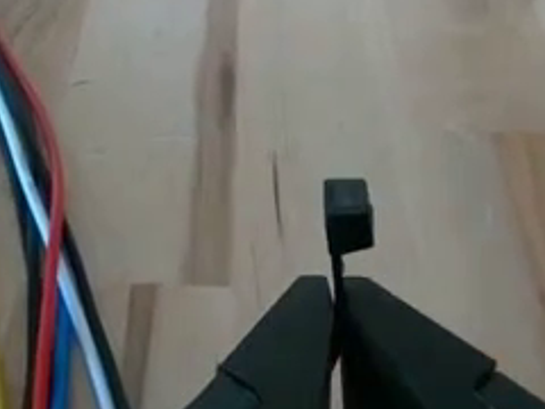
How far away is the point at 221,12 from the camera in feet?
0.71

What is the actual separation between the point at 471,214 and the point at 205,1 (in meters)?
0.10

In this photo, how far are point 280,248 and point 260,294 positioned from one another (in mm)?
13

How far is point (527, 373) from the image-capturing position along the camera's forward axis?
14.0 cm

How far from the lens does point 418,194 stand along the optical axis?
0.17 metres

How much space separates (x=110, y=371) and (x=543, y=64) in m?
0.14

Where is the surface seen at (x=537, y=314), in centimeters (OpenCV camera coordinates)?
(5.3, 2.2, 14.9)

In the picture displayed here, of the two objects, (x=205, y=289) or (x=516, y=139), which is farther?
(x=516, y=139)

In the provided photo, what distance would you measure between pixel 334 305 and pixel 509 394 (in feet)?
0.10

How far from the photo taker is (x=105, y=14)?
21.2 centimetres

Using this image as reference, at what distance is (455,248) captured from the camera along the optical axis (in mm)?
160

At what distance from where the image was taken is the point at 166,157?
174 millimetres

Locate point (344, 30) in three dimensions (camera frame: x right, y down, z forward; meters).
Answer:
(0.021, -0.050, 0.212)

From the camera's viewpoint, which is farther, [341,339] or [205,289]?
[205,289]

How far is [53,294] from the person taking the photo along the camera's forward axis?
0.473ft

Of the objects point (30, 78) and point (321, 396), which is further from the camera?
point (30, 78)

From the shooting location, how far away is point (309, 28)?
0.21 m
